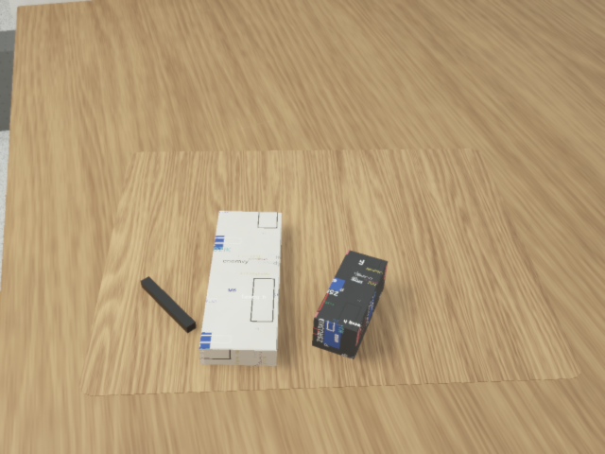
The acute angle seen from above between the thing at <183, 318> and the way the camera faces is 44°.
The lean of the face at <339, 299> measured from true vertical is 90°.
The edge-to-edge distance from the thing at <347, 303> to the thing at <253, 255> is 3 cm.
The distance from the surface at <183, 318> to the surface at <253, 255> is 9 cm.
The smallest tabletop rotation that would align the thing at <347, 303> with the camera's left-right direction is 69°.
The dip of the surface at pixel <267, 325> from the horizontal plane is 0°.
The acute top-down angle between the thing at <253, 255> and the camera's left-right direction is 90°.
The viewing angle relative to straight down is 49°.
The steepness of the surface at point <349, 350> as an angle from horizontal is 90°.
